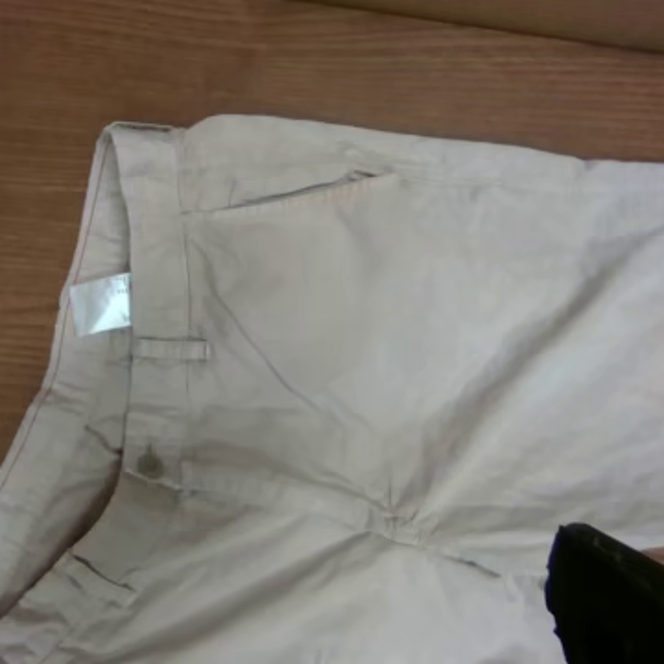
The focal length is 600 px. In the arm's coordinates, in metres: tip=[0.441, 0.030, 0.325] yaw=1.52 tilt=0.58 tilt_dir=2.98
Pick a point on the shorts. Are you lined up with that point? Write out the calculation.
Shorts: at (452, 356)
Where the gripper would land: (230, 436)
Error right in the image ~ 0.162 m
Error up in the image ~ 0.059 m
Image right, in the arm's axes = (cos(yaw), sin(yaw)) = (cos(1.52), sin(1.52)) = (0.051, 0.999)
Image up, in the arm's axes = (-sin(yaw), cos(yaw)) = (-0.999, 0.051)
Move = error right * image right + error up * image up = 0.162 * (0.051, 0.999) + 0.059 * (-0.999, 0.051) = (-0.051, 0.165) m
Goal = tip + move = (0.441, 0.030) + (-0.051, 0.165) = (0.390, 0.195) m
Length of the move = sqrt((-0.051)**2 + 0.165**2) = 0.173 m
Lined up (within 0.02 m)? 0.173 >= 0.02, so no
